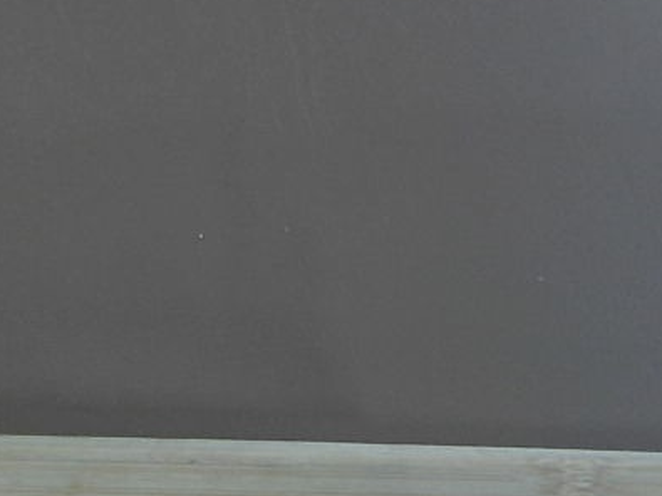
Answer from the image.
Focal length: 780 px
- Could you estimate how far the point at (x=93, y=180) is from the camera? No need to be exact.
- 24 cm.
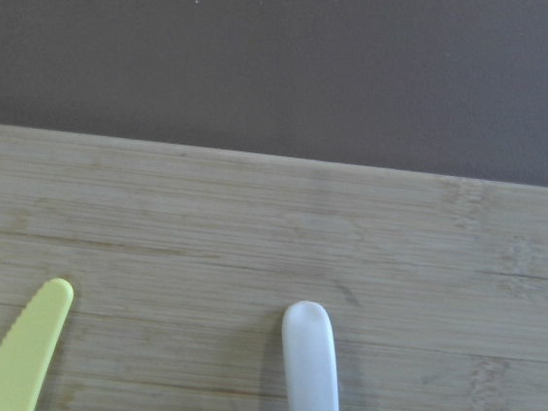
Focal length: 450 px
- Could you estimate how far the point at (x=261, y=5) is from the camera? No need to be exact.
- 18 cm.
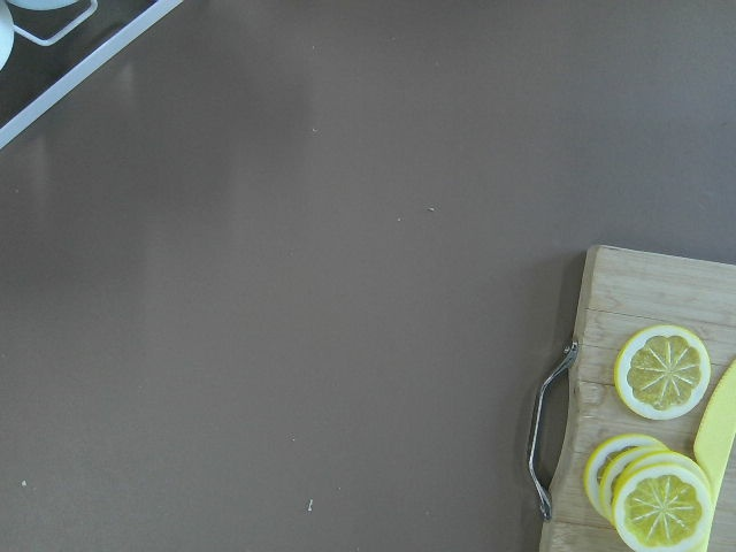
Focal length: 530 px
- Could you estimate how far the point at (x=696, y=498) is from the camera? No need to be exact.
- 31 cm.
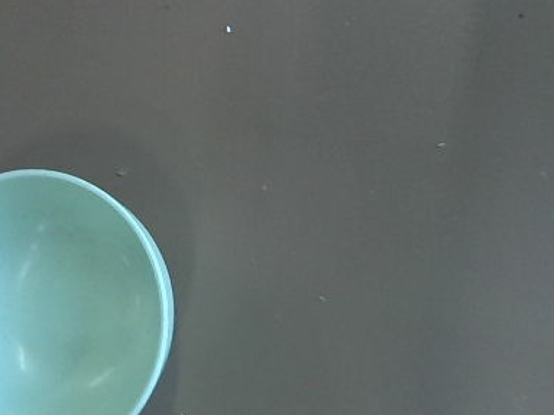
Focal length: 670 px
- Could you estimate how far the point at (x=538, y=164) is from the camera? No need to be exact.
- 35 cm.
